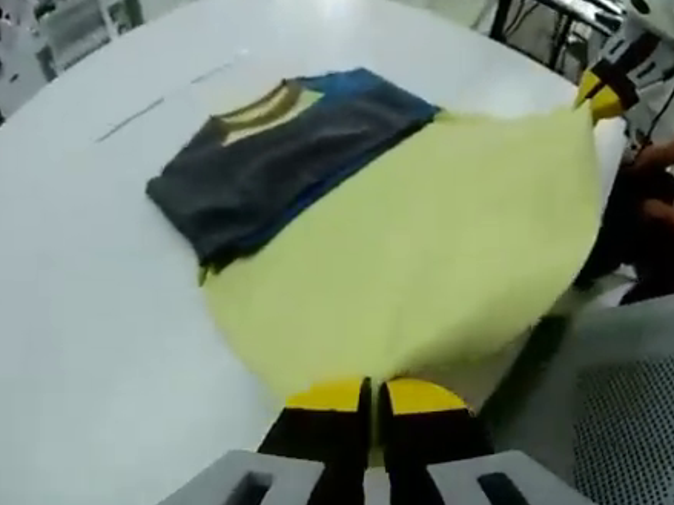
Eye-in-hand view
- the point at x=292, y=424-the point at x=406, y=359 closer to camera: the point at x=292, y=424
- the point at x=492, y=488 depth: 5.1 cm
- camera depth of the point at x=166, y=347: 24.2 cm
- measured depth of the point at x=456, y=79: 43.2 cm
